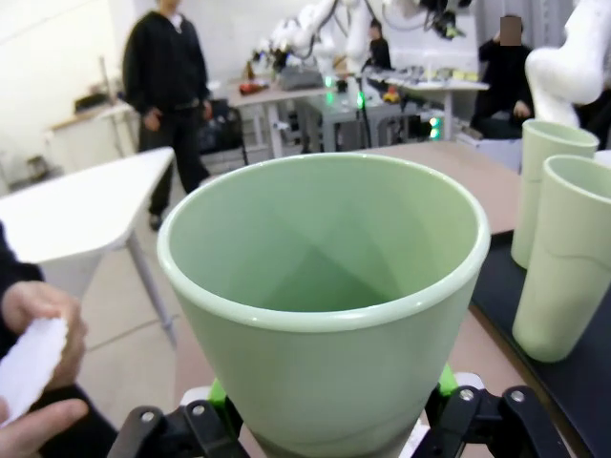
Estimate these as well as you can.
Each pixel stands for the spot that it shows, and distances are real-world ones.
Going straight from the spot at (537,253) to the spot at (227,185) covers 8.9 in.
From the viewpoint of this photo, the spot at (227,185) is 4.3 in away.
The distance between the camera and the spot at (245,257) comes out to 4.8 in.
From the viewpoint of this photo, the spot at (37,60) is 122.8 in away.
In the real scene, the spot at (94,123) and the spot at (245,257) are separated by 151.5 in, point to point.
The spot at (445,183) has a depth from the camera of 3.8 in.
